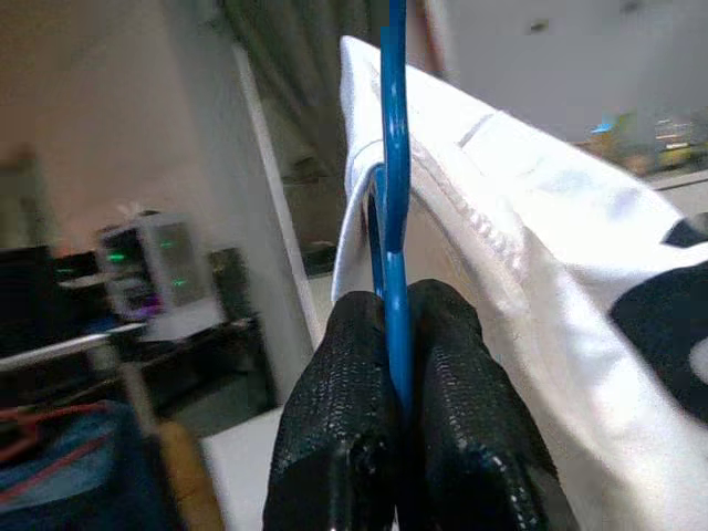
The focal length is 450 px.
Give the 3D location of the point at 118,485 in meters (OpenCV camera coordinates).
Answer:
(-0.436, 0.419, 0.832)

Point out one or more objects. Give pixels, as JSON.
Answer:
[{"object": "white shirt", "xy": [520, 254]}, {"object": "blue hanger", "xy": [395, 166]}]

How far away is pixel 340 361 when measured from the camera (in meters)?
0.066

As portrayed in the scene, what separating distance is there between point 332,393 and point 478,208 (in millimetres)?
80

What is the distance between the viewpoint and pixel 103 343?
813mm

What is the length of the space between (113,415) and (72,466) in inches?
4.01

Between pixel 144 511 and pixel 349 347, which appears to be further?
pixel 144 511

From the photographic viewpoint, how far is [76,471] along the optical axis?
0.812 metres

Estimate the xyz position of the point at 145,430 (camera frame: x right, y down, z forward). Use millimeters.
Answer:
(-388, 319, 835)

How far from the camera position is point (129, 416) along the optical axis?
33.47 inches

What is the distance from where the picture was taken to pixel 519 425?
0.190ft

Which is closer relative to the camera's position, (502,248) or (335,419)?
(335,419)

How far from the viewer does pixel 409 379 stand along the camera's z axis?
70 mm

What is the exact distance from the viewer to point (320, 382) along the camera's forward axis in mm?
64

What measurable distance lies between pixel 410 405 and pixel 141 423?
0.918 m

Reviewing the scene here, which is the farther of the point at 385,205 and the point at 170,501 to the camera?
the point at 170,501

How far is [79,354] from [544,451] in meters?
0.928

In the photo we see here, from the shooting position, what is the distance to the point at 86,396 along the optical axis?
34.30 inches
